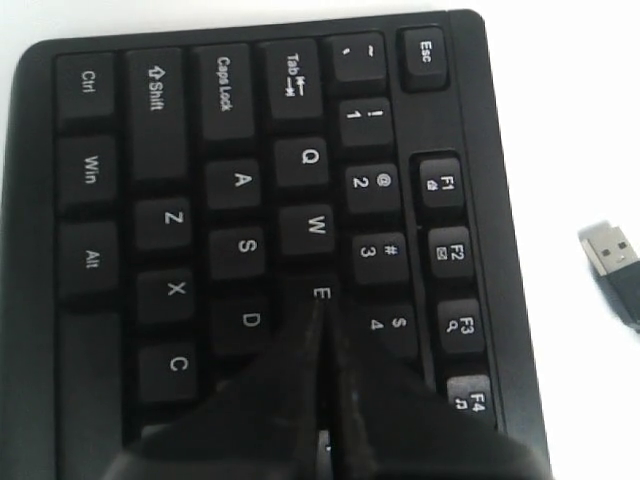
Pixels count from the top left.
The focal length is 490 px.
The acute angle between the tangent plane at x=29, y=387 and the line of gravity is 82 degrees.
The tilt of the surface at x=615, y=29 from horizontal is 0 degrees.
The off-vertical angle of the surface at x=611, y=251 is 73 degrees.
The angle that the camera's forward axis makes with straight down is 7 degrees.
